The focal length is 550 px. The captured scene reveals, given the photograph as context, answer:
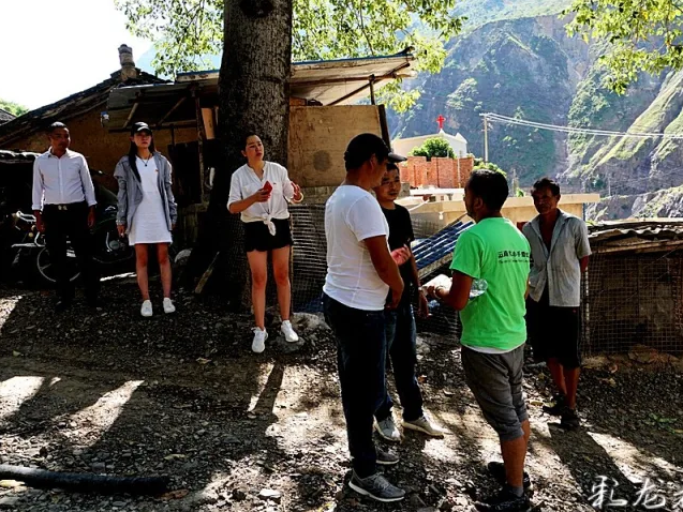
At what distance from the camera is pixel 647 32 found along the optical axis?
395 inches

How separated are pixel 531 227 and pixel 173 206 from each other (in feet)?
11.6

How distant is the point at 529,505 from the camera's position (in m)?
3.05

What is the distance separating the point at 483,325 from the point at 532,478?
1.29 m

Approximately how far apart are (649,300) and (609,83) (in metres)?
6.34

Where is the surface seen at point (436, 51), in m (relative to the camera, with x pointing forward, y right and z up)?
(11.99, 2.06, 4.41)

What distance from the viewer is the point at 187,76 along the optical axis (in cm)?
770

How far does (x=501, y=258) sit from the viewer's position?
9.35ft

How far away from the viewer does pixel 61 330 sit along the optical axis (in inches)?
216

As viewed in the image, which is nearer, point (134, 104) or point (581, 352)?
point (581, 352)

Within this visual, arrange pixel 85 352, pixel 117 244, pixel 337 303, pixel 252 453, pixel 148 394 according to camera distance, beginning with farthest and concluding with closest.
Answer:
pixel 117 244
pixel 85 352
pixel 148 394
pixel 252 453
pixel 337 303

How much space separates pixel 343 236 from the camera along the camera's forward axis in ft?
9.01

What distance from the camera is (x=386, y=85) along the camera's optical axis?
11.8 m

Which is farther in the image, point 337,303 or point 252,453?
point 252,453

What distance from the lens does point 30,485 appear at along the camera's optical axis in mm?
2903

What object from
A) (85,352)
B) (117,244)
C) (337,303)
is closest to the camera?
(337,303)

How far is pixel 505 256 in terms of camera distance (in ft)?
9.38

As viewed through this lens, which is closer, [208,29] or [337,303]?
[337,303]

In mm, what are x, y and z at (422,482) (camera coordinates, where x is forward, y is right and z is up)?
(3233, 482, -1343)

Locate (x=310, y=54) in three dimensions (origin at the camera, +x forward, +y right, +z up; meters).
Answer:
(12.43, -0.70, 4.55)

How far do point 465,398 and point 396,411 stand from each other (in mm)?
952

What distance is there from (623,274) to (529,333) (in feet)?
5.64

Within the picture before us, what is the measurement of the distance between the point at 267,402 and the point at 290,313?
54.4 inches
